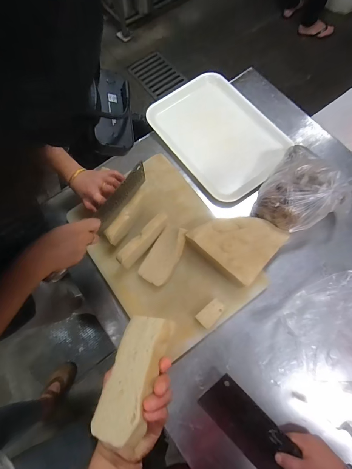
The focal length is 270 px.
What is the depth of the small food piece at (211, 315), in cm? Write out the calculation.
Opposite edges: (200, 324), (222, 303)
True size ≈ 6.7 cm
Apparent size = √((222 − 200)² + (324 − 303)²) = 30 px
Distance = focal length × true size ÷ apparent size = 270 × 6.7 ÷ 30 = 60.3 cm
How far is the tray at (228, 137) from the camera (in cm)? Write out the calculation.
Opposite edges: (174, 90), (263, 181)
True size ≈ 35.5 cm
Apparent size = √((263 − 174)² + (181 − 90)²) = 127 px
Distance = focal length × true size ÷ apparent size = 270 × 35.5 ÷ 127 = 75.5 cm
